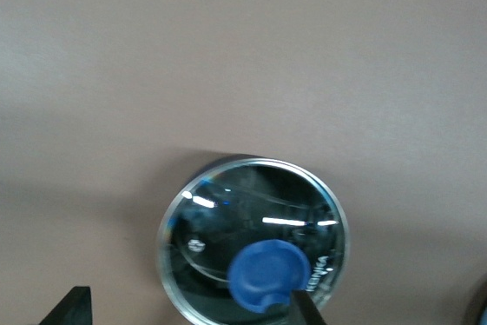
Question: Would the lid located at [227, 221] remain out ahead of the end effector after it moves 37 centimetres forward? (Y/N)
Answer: N

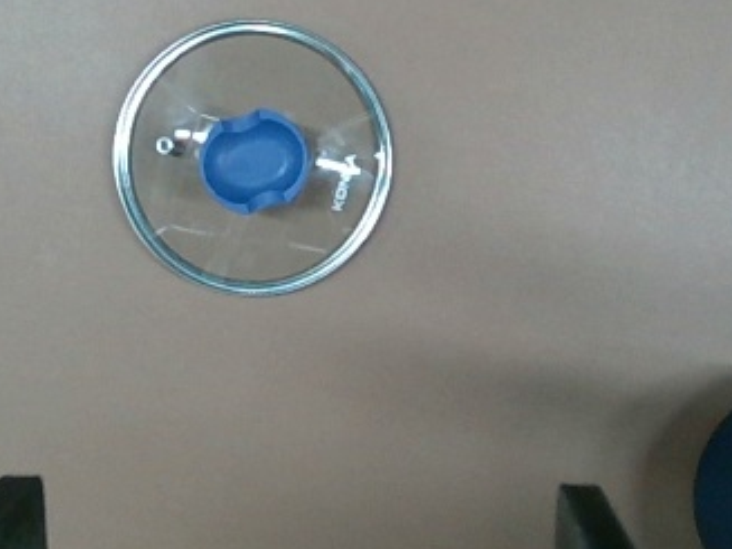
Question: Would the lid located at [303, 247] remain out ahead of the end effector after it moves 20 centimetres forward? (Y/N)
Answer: Y

